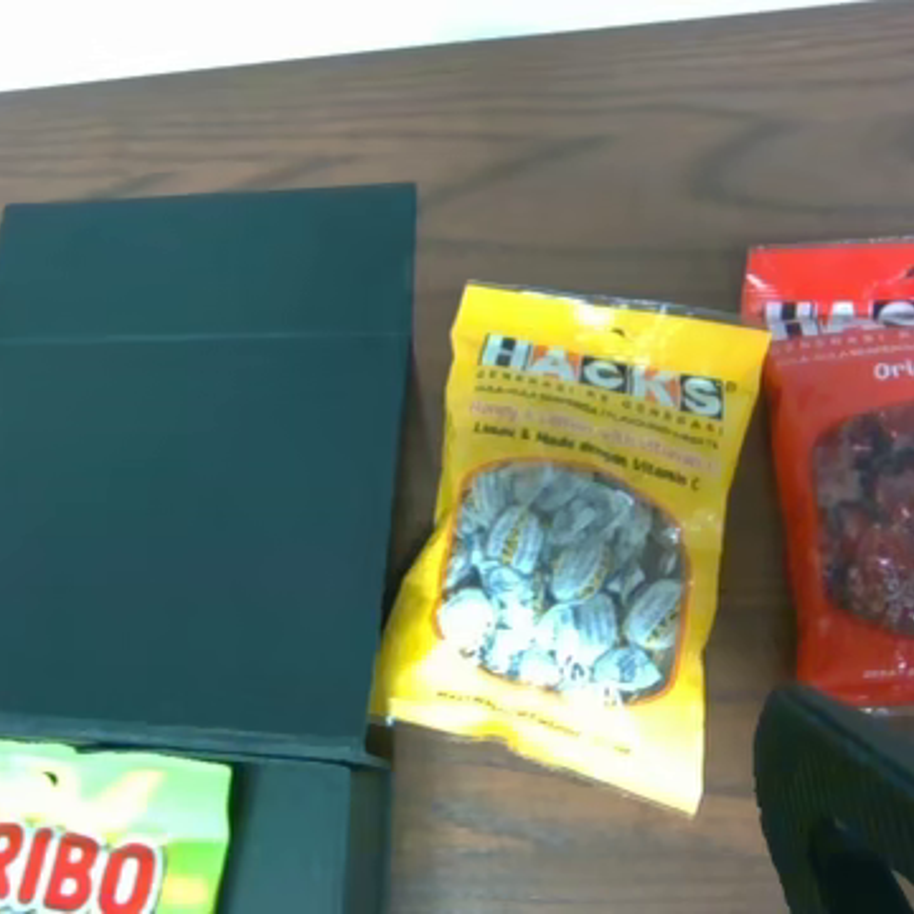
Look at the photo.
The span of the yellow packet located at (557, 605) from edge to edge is 9.4 cm.
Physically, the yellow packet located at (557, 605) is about 16.6 cm in length.
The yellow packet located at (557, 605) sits 27.0 cm from the camera.
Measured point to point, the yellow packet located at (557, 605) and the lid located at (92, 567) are 15.1 cm apart.
